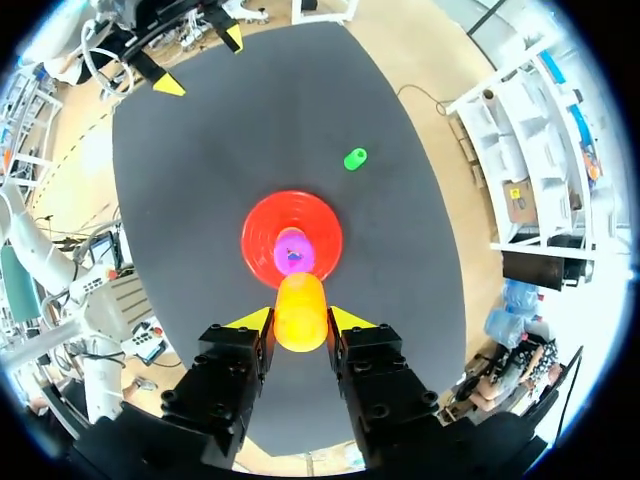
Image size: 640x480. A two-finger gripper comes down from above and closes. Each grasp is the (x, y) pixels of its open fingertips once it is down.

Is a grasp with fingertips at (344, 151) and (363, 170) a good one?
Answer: Yes

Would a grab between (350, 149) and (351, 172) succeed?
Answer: Yes

